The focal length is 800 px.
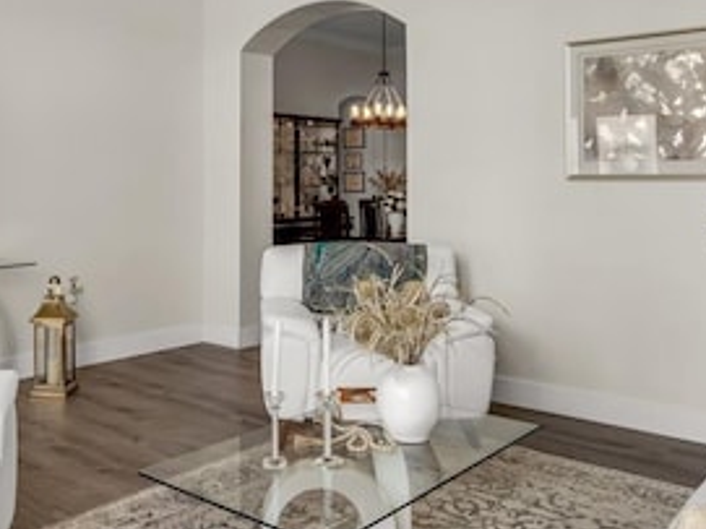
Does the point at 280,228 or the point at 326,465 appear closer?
the point at 326,465

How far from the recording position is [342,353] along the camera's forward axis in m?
3.52

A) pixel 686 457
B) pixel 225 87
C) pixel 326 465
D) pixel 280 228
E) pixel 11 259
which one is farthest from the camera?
pixel 280 228

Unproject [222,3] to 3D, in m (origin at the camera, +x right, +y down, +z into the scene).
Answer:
(-0.93, -1.86, 5.45)

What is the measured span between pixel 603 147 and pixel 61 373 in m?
3.04

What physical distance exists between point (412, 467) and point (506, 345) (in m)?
2.23

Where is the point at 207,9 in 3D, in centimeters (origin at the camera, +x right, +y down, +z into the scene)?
(-106, -185, 555)

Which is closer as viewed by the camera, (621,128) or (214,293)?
(621,128)

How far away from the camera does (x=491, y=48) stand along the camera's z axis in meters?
4.31

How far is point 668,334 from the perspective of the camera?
3950 mm

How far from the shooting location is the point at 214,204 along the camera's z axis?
5650mm

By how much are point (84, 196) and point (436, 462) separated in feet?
10.9

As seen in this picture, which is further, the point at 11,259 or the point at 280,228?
the point at 280,228

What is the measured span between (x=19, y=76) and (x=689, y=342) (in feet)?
12.4

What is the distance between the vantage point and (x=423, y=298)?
8.23ft

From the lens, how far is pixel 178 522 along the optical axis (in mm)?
2808

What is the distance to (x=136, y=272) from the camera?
5258 mm

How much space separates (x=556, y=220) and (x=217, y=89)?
8.56 ft

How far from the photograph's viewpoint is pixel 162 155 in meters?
5.36

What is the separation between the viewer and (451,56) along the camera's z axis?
4.45m

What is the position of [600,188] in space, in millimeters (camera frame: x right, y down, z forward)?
(1186, -388, 4054)

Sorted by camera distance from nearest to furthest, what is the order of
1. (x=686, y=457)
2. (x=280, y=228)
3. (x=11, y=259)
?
1. (x=686, y=457)
2. (x=11, y=259)
3. (x=280, y=228)

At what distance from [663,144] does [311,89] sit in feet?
19.7
